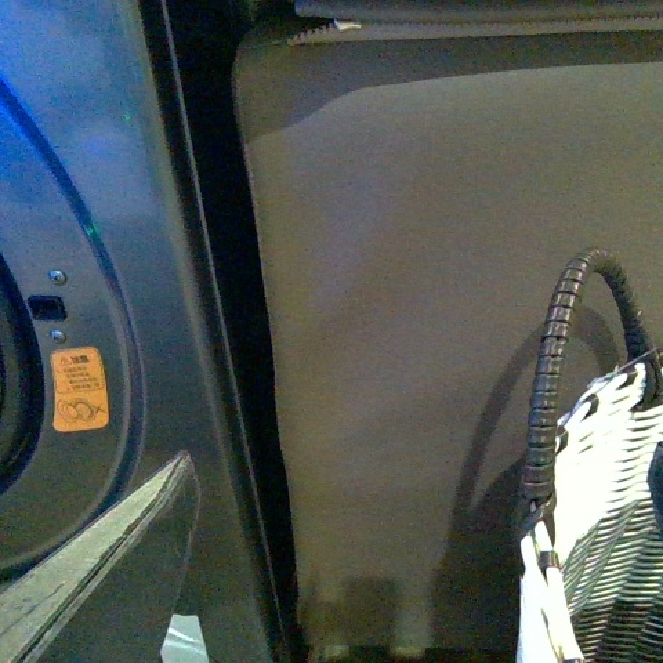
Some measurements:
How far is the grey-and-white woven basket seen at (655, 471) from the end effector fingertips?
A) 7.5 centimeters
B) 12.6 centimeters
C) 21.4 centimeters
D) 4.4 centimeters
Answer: D) 4.4 centimeters
